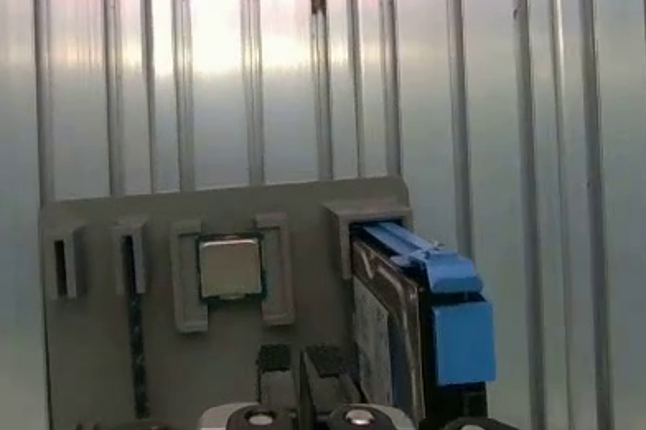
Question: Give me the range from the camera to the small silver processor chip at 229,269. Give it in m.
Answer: 0.354 meters

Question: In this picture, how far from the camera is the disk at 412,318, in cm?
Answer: 22.8 centimeters

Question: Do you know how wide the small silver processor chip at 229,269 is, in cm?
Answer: 3.3 centimeters

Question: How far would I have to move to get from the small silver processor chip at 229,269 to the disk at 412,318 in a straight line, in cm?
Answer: 14.4 centimeters

